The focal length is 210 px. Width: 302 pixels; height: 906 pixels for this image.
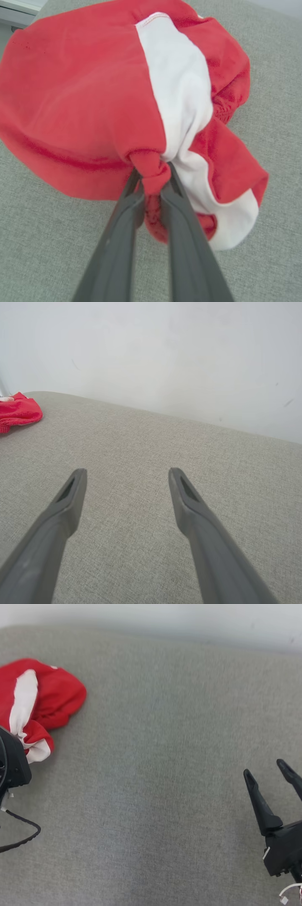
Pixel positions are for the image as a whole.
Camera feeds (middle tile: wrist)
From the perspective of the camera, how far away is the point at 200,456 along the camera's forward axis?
276mm

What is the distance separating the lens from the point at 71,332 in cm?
53.7

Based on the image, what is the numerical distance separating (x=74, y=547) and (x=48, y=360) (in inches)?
25.68

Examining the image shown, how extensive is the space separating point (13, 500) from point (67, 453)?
3.51 inches

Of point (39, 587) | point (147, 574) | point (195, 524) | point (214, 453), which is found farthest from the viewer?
point (214, 453)

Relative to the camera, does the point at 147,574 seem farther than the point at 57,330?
No

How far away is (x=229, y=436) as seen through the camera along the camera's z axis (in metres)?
0.325

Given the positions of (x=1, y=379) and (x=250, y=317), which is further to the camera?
(x=1, y=379)

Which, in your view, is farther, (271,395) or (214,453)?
(271,395)

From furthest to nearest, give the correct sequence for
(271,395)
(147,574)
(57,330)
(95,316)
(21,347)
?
(21,347) > (57,330) > (95,316) > (271,395) > (147,574)

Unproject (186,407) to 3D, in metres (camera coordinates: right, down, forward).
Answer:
(0.088, -0.113, 0.518)

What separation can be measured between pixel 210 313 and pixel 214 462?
0.295 metres

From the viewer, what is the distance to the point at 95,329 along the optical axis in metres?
0.501

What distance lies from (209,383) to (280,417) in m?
0.159

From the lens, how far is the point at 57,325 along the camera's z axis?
54.4 centimetres

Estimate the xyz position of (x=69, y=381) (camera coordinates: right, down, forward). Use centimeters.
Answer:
(-26.7, -23.5, 65.1)

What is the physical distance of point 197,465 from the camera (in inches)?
10.29

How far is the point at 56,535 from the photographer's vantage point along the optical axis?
0.224 feet

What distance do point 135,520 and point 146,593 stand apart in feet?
0.204

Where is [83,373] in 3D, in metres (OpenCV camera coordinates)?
(-0.201, -0.241, 0.601)

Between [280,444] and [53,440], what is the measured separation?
340mm

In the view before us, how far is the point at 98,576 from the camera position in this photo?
0.167m

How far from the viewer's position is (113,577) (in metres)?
0.166
